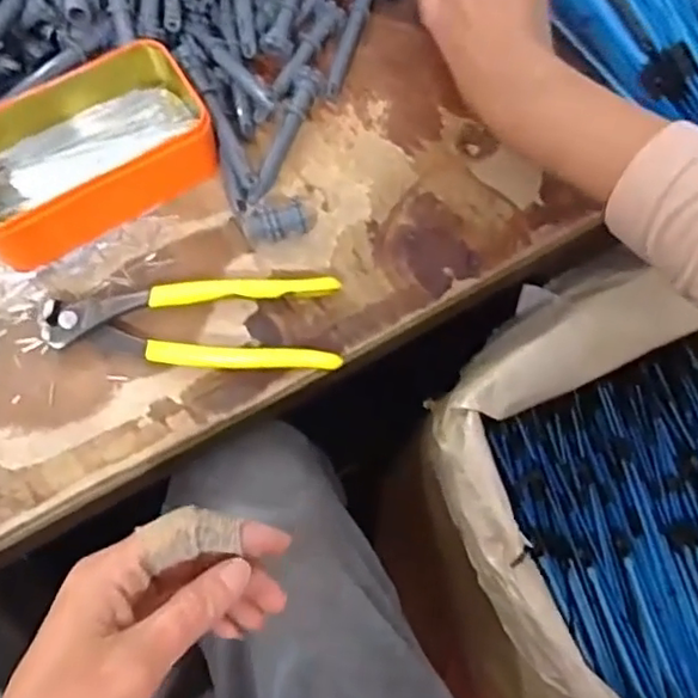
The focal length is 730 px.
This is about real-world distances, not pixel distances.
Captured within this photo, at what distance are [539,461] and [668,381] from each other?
131 millimetres

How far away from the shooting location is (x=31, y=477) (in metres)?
0.40

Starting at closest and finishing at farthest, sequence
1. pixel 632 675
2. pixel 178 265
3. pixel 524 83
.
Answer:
pixel 524 83 → pixel 178 265 → pixel 632 675

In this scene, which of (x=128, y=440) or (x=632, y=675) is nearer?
(x=128, y=440)

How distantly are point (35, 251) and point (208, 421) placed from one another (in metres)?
0.15

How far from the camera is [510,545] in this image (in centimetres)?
42.8

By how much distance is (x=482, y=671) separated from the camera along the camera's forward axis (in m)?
0.59

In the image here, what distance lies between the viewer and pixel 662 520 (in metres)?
0.59

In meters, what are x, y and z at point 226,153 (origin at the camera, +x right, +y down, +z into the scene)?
(-0.074, -0.118, 0.439)

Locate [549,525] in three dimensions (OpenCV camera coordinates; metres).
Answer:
(0.162, 0.142, 0.586)

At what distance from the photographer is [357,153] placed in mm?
463

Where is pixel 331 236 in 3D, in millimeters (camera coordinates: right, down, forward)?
(-11, -69, 445)

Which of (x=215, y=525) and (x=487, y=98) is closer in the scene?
(x=215, y=525)

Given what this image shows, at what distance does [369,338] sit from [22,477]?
0.681ft

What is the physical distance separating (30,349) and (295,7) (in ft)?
0.90

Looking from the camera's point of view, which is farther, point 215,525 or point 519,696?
point 519,696

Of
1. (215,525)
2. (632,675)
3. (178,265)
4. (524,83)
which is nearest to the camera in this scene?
(215,525)

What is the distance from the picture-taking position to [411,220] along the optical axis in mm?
452

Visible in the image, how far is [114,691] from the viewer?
280mm

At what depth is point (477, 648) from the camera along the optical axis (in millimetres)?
595

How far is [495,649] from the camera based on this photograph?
1.901ft

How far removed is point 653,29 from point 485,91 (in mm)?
124

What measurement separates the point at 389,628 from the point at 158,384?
0.717ft
